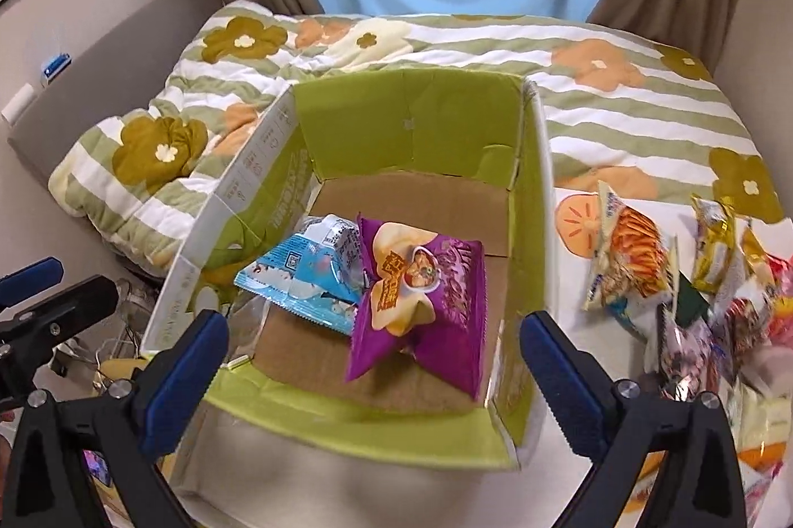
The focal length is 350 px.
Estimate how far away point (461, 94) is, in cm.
30.9
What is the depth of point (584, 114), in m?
0.653
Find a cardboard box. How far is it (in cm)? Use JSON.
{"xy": [410, 114], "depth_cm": 34.3}
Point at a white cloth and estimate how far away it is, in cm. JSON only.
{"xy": [585, 339], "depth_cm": 24.5}
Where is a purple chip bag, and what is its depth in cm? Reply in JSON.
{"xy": [421, 294], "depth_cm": 21.1}
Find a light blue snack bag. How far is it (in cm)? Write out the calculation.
Position in the image: (303, 278)
Opposite edges: (290, 311), (330, 214)
Apparent size = sqrt((330 - 290)**2 + (311 - 214)**2) = 105 px
Physical size ~ 8.7 cm
Depth = focal length * physical size / apparent size = 350 * 8.7 / 105 = 29.0 cm
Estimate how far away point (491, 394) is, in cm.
23.5
